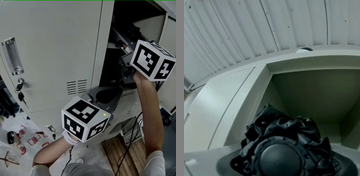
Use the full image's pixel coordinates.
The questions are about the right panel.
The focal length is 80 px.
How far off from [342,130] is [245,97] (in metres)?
0.44

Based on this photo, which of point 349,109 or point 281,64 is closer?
point 281,64

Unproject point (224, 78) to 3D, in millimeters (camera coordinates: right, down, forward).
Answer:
(-142, -31, 230)

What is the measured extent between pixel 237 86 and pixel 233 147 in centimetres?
10.8

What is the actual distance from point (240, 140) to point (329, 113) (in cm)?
31.3

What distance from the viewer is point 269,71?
0.18 metres

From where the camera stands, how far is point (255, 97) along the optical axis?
0.14 m

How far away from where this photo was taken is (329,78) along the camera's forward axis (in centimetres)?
14.3

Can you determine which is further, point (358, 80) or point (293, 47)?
point (293, 47)

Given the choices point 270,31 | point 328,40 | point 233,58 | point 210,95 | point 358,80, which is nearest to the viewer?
point 358,80

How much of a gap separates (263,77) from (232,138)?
11.8cm

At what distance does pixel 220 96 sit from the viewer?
6.08 inches

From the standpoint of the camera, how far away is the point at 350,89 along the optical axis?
0.14m

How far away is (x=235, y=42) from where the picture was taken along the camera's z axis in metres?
1.29

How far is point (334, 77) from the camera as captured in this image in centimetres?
13.7

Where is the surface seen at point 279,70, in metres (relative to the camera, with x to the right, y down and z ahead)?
(0.014, -0.038, 0.172)

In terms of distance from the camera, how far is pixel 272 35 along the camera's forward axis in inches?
42.00

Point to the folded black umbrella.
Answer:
[280,154]
